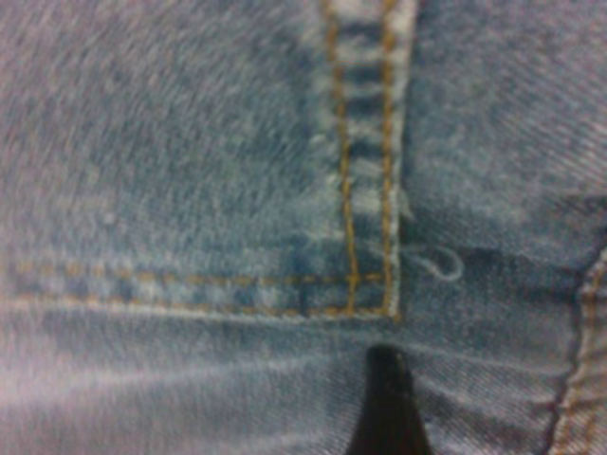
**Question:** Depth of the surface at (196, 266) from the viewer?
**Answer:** 10.8 centimeters

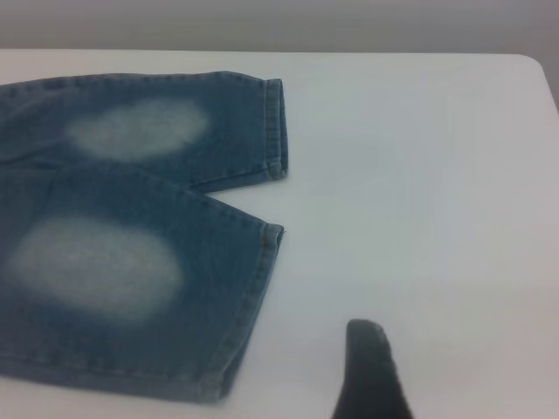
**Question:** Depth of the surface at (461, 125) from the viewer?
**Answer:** 61.8 centimeters

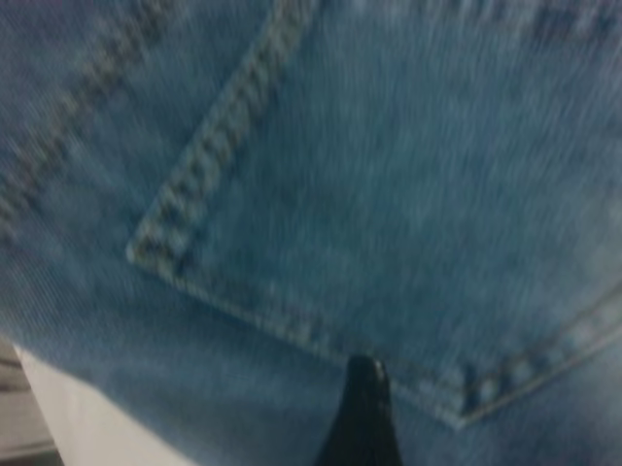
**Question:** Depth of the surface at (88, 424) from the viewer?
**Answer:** 35.1 centimeters

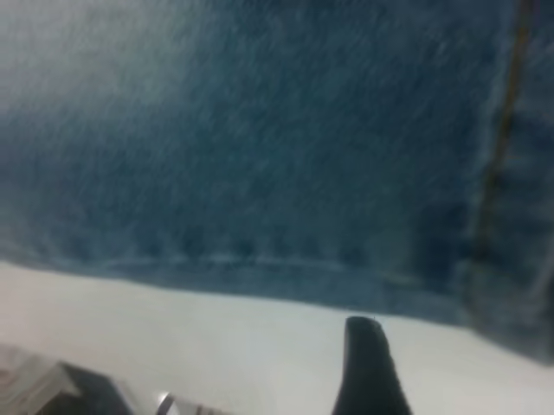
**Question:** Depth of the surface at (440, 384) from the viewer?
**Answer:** 16.3 centimeters

